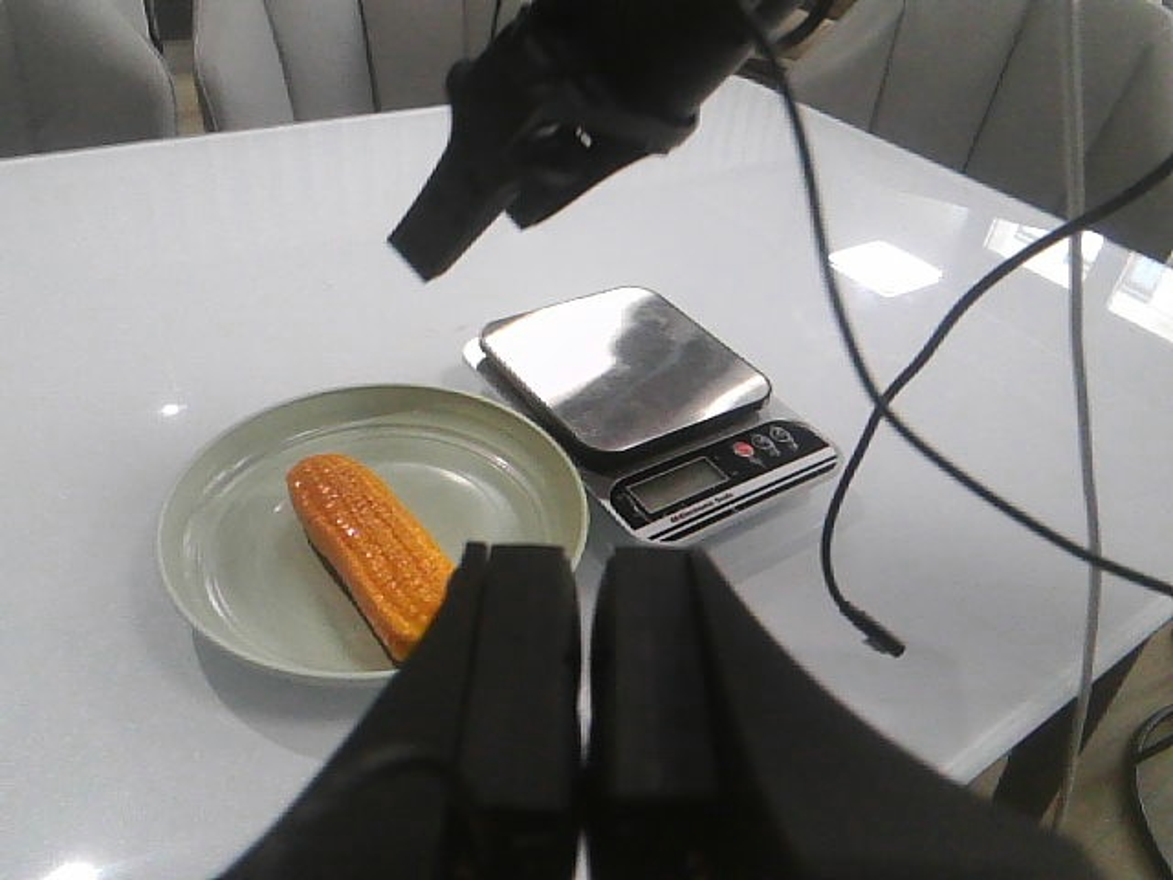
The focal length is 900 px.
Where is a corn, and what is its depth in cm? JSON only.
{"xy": [393, 569], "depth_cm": 37.8}
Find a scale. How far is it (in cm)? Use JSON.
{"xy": [673, 431], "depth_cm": 48.6}
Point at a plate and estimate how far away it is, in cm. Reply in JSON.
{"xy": [479, 472], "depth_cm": 48.7}
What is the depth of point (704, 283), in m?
0.703
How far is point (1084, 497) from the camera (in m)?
0.534
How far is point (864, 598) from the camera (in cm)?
45.4
